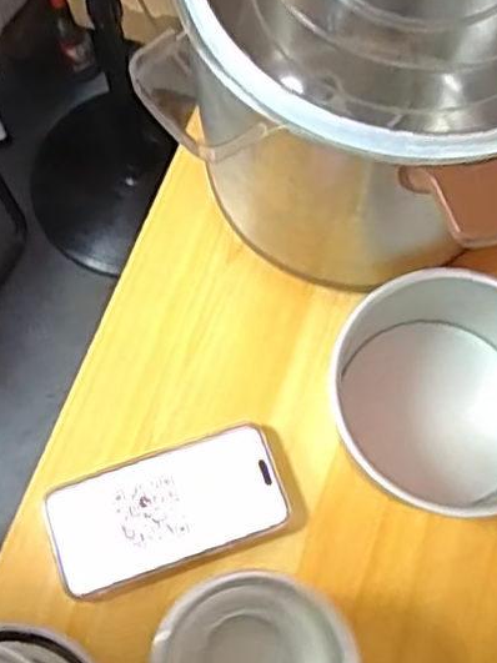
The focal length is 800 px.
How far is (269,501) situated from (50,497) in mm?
151

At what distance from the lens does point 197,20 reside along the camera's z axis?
440mm

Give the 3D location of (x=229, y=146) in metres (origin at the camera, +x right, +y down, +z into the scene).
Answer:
(-0.010, -0.094, 0.415)

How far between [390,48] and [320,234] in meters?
0.241

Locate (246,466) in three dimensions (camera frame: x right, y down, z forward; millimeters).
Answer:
(-2, 95, 557)

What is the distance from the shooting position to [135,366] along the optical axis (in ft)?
1.970

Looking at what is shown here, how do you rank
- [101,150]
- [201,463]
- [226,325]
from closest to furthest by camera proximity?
[201,463], [226,325], [101,150]

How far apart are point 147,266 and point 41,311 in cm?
79.4

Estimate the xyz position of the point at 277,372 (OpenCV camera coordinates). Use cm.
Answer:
(2.2, 3.1, 59.7)

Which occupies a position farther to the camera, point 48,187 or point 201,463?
point 48,187

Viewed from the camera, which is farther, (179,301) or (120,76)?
(120,76)

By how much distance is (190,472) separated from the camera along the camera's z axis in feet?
1.817

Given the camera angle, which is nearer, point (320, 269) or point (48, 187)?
point (320, 269)

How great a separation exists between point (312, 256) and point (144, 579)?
0.253 metres

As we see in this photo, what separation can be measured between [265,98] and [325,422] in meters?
0.247

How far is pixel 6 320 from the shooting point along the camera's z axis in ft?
4.499

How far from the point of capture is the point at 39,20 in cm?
140.6

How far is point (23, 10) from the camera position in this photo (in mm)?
1373

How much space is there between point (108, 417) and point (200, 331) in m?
0.095

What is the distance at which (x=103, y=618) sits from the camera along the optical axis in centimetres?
53.5

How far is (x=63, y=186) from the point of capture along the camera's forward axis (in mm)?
1458

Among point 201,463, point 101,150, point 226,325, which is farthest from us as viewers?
point 101,150

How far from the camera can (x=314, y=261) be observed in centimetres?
57.7
